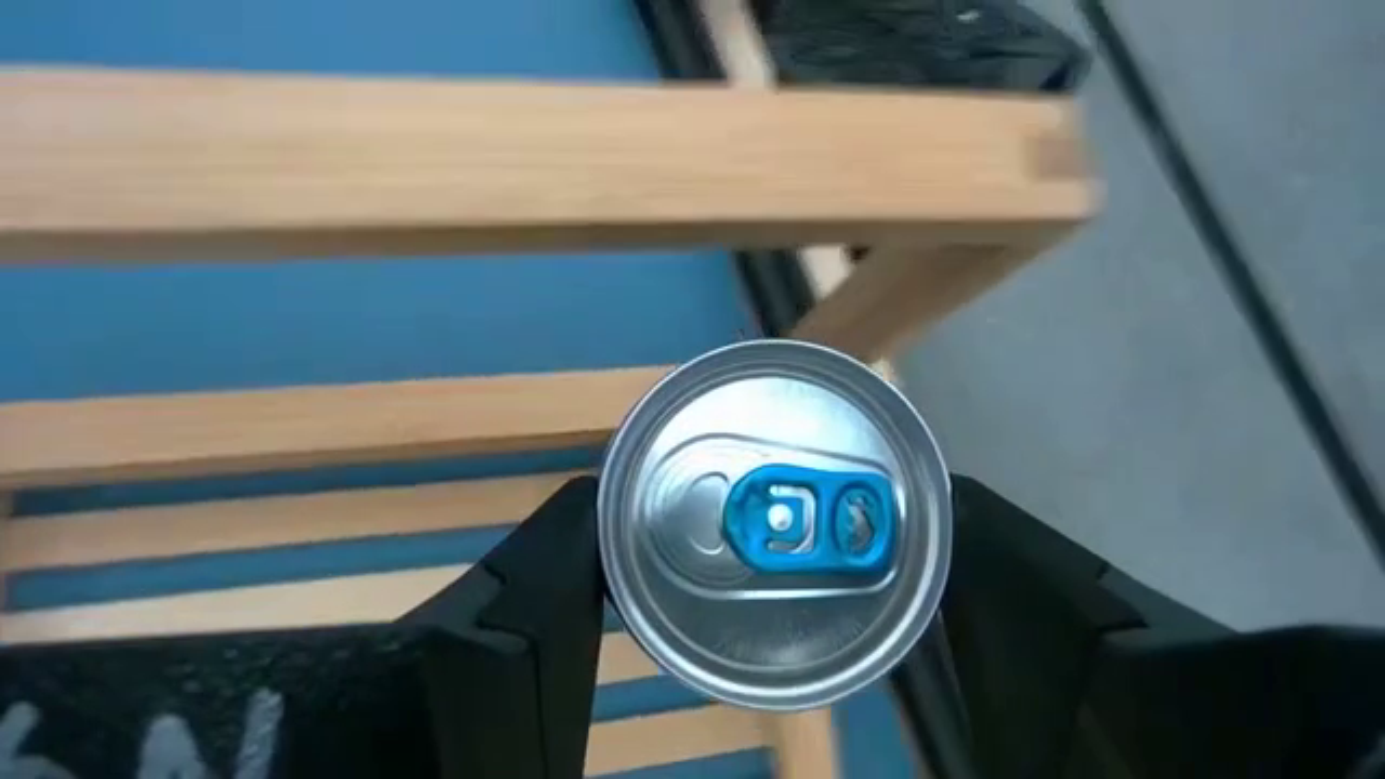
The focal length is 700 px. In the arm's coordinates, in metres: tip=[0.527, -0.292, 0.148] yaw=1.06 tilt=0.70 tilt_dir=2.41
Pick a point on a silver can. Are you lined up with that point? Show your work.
Silver can: pixel (773, 526)
Where the gripper would land, going straight down: (771, 513)
Gap right in the image: about -0.003 m
Gap up in the image: about -0.004 m
Image right, in the arm's axes = (cos(yaw), sin(yaw)) = (cos(1.06), sin(1.06)) = (0.489, 0.872)
Image up, in the arm's axes = (-sin(yaw), cos(yaw)) = (-0.872, 0.489)
Move = gap right * image right + gap up * image up = -0.003 * (0.489, 0.872) + (-0.004) * (-0.872, 0.489) = (0.002, -0.005) m
New position = tip + move = (0.527, -0.292) + (0.002, -0.005) = (0.529, -0.297) m
Length of the move = sqrt(0.002^2 + (-0.005)^2) = 0.005 m
Lined up (within 0.02 m)? 0.005 < 0.02, so yes
